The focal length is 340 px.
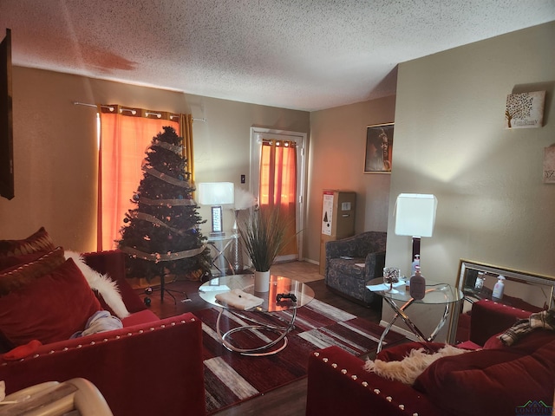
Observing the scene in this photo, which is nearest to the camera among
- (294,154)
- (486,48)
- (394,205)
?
(486,48)

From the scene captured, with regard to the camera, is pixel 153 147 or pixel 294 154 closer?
pixel 153 147

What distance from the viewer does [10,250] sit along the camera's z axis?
2.04m

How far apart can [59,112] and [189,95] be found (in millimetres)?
1579

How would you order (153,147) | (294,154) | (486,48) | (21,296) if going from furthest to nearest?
(294,154) > (153,147) > (486,48) > (21,296)

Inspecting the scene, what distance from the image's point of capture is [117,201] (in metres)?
4.20

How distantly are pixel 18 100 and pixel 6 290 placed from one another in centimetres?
300

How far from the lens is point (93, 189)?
4102 mm

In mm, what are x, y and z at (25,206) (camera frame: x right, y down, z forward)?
(-2768, -14, 3715)

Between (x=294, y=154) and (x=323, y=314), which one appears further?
(x=294, y=154)

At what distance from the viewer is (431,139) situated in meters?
2.91

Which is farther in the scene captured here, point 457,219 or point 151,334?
point 457,219

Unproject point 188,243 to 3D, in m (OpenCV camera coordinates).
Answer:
(-1.04, 0.41, 3.97)

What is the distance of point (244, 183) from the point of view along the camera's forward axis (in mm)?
5242

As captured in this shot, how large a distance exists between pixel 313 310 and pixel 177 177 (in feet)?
7.09

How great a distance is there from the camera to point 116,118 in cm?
410

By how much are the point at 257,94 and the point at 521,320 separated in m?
4.06

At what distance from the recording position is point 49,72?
12.3ft

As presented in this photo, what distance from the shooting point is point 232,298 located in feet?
8.46

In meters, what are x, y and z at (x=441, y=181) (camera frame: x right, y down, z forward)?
(1.39, -0.22, 2.85)

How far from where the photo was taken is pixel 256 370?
253 cm

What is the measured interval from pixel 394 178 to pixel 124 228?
2951 millimetres

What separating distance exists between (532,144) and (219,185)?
10.7 ft
